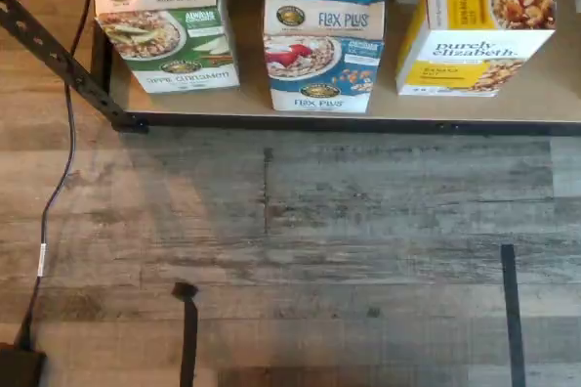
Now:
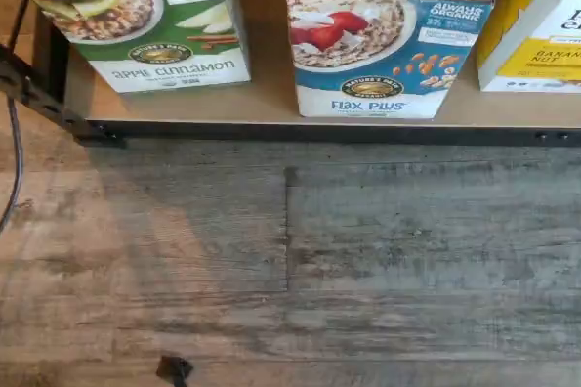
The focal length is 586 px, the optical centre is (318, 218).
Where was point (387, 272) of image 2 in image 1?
[336, 223]
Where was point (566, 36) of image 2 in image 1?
[438, 59]
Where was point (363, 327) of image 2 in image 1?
[319, 262]
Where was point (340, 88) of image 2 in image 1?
[299, 91]
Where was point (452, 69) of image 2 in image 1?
[369, 80]
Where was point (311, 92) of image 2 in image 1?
[280, 93]
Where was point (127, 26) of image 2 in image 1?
[161, 50]
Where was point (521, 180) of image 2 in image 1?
[432, 158]
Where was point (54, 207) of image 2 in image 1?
[96, 176]
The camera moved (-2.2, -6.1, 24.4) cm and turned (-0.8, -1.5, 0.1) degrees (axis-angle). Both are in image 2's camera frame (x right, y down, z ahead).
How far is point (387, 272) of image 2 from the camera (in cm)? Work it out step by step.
Match in image 1: (336, 223)
Lens distortion: small
Corrected for the turn = (336, 223) rotated by (0.8, 1.5, -0.1) degrees = (351, 215)
Parallax in y = 215 - 272 = -57 px
Pixels from centre = 215 - 218 = -3 px
Depth = (focal length · move down - pixels from centre · move ahead) / parallax = (586 · (-6.1) - (-3) · 24.4) / (-57) = (-3574.6 - (-73.2)) / (-57) = -3501.4 / (-57) = 61.4 cm
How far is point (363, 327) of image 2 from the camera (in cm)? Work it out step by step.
Match in image 1: (319, 262)
Lens distortion: small
Corrected for the turn = (319, 262) rotated by (0.8, 1.5, -0.1) degrees = (334, 254)
Parallax in y = 254 - 327 = -73 px
Pixels from centre = 254 - 218 = 36 px
Depth = (focal length · move down - pixels from centre · move ahead) / parallax = (586 · (-6.1) - 36 · 24.4) / (-73) = (-3574.6 - 878.4) / (-73) = -4453 / (-73) = 61.0 cm
